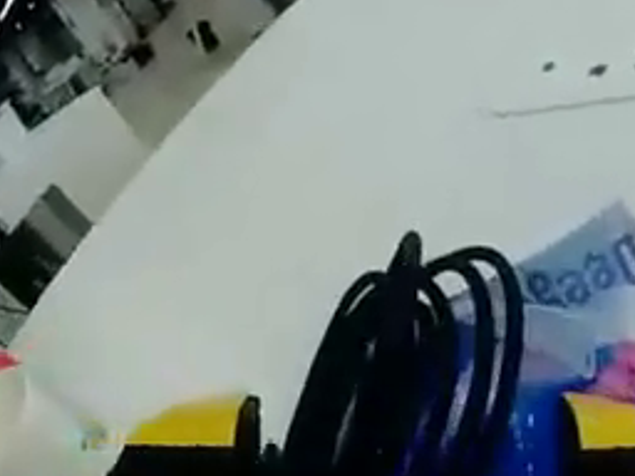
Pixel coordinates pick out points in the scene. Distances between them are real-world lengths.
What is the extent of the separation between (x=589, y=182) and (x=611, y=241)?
6.2cm

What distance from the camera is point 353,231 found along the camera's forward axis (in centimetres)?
28.5

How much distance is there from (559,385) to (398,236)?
0.469ft

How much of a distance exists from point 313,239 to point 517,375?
18.5cm

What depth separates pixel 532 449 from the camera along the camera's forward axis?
11.2cm

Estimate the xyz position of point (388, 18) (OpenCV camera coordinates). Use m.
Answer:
(0.066, -0.215, 0.480)

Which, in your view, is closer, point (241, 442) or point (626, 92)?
point (241, 442)

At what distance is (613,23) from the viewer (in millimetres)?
264

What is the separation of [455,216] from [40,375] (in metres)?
0.378

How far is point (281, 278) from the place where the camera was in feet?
0.973

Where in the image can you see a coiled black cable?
(400,395)

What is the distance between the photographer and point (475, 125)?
0.930 feet

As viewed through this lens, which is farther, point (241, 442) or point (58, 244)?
point (58, 244)

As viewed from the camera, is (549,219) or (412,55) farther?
(412,55)

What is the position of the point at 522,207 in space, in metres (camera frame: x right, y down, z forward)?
(0.091, -0.013, 0.221)

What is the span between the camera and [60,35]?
485.9cm

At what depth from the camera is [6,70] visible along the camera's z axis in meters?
4.715

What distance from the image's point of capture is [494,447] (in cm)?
11.7
